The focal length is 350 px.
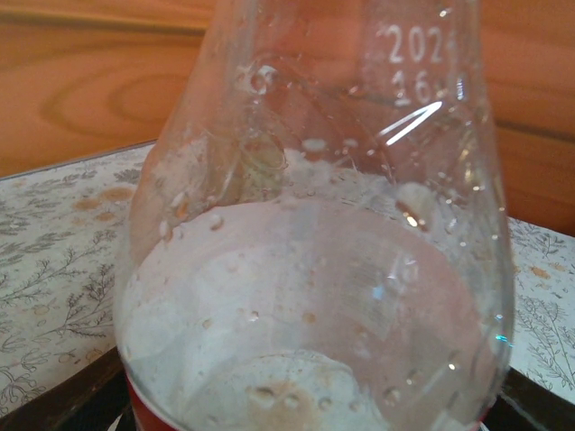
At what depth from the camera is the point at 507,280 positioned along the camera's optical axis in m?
0.38

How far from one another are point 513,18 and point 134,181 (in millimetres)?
573

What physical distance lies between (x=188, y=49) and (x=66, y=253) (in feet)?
1.58

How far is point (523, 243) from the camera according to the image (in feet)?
1.53

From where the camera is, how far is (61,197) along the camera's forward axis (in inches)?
16.44

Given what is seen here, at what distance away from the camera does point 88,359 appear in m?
0.23

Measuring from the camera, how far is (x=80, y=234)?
35.6 centimetres

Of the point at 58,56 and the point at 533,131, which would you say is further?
the point at 533,131

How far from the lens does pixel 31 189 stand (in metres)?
0.42

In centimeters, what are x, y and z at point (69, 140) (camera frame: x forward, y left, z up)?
(53.7, 33.5, 11.6)

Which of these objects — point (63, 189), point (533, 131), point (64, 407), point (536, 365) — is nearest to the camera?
point (64, 407)

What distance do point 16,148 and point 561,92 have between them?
0.76m

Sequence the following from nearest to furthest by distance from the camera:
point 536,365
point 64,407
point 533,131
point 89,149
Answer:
point 64,407 < point 536,365 < point 533,131 < point 89,149

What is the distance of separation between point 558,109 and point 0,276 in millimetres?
692

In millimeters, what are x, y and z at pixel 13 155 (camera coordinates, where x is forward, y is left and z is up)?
(480, 376, 82)

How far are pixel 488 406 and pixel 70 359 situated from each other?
0.840 feet

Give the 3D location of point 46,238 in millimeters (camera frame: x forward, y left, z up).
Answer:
(343, 236, -23)

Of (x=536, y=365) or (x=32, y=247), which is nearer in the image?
(x=536, y=365)

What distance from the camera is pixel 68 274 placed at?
0.30m

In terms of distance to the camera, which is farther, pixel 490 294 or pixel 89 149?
pixel 89 149

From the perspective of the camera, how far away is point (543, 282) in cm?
39.0

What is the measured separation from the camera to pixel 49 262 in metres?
0.31

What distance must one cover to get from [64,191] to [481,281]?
1.584 feet
